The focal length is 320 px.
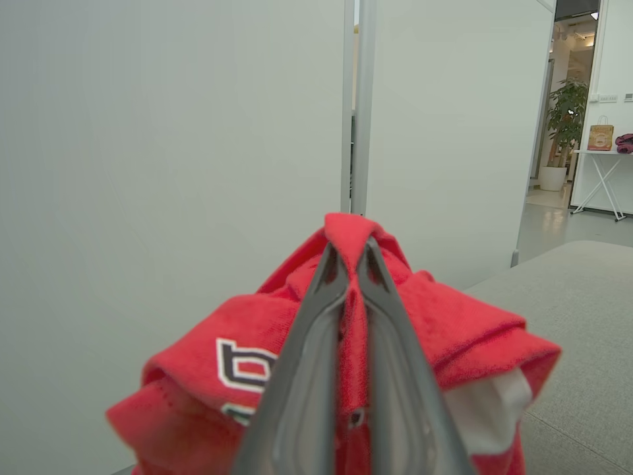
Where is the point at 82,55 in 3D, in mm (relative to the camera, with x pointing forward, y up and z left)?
(437, 247, 318)

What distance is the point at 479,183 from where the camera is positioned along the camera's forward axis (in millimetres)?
1109

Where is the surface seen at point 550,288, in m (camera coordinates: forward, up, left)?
(0.696, -0.119, -0.538)

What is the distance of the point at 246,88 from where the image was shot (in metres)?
0.580

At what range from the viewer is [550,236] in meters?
2.723

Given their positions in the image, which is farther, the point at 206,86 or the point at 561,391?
the point at 206,86

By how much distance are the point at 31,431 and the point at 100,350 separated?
0.155 metres

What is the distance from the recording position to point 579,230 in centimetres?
289.1

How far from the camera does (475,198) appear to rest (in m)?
1.116

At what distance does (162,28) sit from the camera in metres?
0.480

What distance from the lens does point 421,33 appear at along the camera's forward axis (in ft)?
2.580

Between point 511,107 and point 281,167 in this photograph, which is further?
point 511,107

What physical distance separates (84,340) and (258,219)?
348 millimetres

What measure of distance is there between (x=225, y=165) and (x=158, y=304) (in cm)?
27.4

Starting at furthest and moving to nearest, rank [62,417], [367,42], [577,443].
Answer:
[367,42] → [62,417] → [577,443]

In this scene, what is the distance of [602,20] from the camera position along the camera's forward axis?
9.433ft

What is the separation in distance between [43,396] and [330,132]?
2.281 ft

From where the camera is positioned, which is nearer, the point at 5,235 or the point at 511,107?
the point at 5,235

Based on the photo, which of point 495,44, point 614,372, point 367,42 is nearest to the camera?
point 614,372

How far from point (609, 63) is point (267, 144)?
4.196 metres

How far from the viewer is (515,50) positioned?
1.042 m

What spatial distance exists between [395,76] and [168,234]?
63.8cm

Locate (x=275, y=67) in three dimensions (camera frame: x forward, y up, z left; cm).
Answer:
(60.1, 32.2, 7.6)
